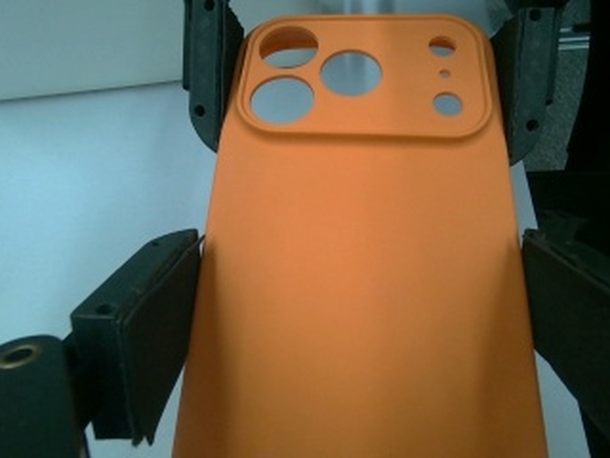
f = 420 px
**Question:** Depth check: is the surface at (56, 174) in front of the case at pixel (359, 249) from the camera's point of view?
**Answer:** nope

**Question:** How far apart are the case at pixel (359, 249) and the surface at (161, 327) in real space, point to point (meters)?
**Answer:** roughly 0.049 m

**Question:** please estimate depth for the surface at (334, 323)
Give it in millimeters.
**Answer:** It's 95 mm away.

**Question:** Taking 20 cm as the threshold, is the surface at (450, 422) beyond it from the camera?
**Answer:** nope

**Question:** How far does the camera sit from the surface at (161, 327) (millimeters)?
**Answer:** Roughly 74 mm from the viewpoint.

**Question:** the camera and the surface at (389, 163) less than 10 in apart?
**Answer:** yep

